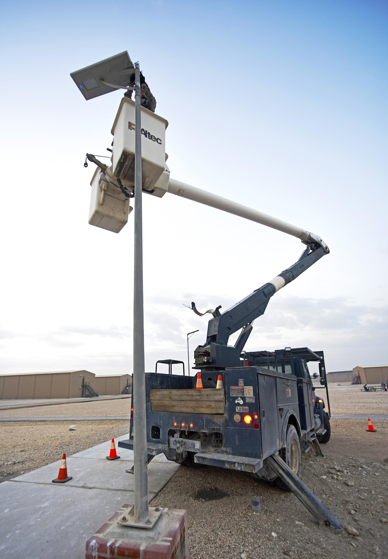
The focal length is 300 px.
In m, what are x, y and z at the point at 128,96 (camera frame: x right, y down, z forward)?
(-0.86, -2.42, 4.02)

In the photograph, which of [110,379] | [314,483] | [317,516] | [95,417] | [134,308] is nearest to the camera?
[134,308]

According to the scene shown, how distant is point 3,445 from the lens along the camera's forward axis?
9.59 meters

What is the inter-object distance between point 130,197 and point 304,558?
4.68 m

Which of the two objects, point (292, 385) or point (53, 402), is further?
point (53, 402)

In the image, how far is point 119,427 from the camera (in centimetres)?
1234

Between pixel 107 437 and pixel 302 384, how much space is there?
7000 millimetres

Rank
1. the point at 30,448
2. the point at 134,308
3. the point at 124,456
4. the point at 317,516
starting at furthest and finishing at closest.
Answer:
the point at 30,448
the point at 124,456
the point at 317,516
the point at 134,308

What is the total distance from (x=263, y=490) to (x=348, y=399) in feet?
73.6

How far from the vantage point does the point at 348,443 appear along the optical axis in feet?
27.6

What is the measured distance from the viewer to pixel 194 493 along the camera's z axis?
4852 millimetres

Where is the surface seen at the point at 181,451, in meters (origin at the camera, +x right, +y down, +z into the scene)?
(-0.19, 2.57, 4.54)

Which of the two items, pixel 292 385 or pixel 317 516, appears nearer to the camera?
pixel 317 516

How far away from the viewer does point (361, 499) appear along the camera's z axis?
4629 millimetres

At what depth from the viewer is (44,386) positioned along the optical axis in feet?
140

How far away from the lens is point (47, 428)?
1283 centimetres

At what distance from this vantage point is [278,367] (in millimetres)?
7777

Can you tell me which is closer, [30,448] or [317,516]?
[317,516]

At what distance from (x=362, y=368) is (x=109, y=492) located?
61.1 metres

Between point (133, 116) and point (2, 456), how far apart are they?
910cm

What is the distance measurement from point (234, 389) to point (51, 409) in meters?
23.6

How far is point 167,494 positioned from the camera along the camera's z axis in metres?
4.80

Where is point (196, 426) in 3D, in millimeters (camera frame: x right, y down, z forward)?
(43, 2244, 4652)
